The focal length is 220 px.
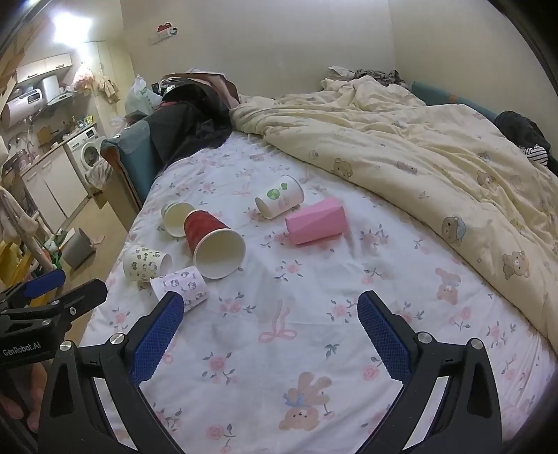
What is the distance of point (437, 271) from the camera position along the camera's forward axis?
0.865 ft

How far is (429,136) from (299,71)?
1.116m

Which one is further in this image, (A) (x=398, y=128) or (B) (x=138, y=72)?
(B) (x=138, y=72)

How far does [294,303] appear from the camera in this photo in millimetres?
290

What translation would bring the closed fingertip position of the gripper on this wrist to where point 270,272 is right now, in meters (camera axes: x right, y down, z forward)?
(0.000, 0.026, 0.207)

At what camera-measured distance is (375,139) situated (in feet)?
1.586

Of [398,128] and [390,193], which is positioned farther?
[398,128]

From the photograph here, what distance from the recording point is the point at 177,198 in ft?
1.690

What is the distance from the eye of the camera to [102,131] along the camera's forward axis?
1995 millimetres

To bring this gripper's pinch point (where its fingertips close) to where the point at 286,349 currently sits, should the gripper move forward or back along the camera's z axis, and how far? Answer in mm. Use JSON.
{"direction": "forward", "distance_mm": 113}

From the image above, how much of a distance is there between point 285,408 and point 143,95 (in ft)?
4.414

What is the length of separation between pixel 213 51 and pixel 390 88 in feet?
3.955

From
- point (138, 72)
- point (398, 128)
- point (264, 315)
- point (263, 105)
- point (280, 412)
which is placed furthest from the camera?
point (138, 72)

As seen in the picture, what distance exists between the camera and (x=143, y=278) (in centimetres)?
30.8

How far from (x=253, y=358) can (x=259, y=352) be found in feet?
0.040

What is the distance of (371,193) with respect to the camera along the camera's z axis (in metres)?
0.431

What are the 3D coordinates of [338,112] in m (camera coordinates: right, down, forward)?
(0.261, -0.453, 0.697)

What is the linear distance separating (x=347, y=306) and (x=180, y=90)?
4.023 feet

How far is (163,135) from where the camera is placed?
627 millimetres

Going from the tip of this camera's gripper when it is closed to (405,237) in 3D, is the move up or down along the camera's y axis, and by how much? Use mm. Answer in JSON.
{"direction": "up", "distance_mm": 27}

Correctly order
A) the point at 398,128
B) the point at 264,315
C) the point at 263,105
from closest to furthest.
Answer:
1. the point at 264,315
2. the point at 398,128
3. the point at 263,105

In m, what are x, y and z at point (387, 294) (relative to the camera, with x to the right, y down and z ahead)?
(0.170, 0.089, 0.269)

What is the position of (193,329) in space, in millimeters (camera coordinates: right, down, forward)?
(-111, 140, 274)

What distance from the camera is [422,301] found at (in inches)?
9.49

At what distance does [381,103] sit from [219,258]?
984 millimetres

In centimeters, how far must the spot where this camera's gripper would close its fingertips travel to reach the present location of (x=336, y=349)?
17.2

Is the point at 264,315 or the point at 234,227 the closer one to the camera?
the point at 264,315
